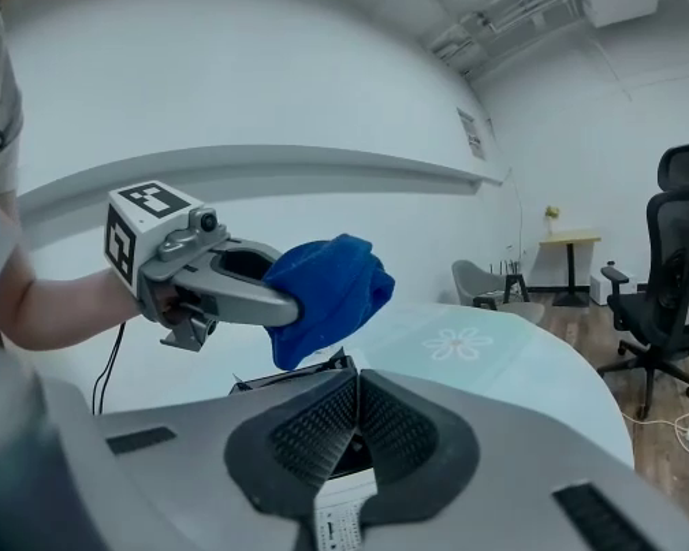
**Question:** Find the depth of pixel (174, 285). Report lengths in centimetres. Number only.
**Answer:** 14.0

**Question:** Which one's nearer, pixel (414, 241) or pixel (483, 319)?
**Answer:** pixel (483, 319)

**Question:** Tell me which of pixel (193, 300) and pixel (358, 108) sits nearer to the lens.
**Answer:** pixel (193, 300)

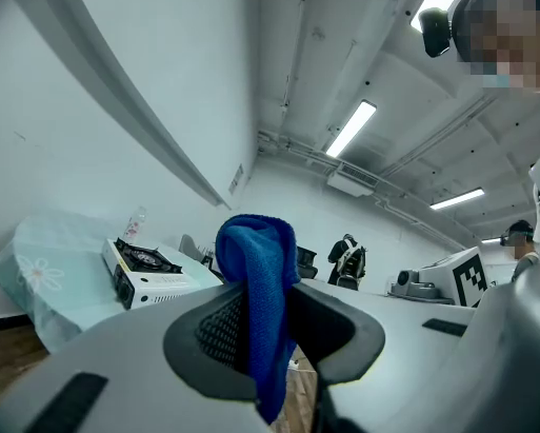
**Question:** Find the depth of pixel (399, 185). Report lengths in centimetres. Number only.
**Answer:** 330.1

**Question:** Which one's nearer, the cloth @ (257, 293) or the stove @ (148, 271)?
**Answer:** cloth

**Question:** Tell me which of pixel (359, 134) and pixel (380, 269) sits nearer to the lens.
**Answer:** pixel (359, 134)

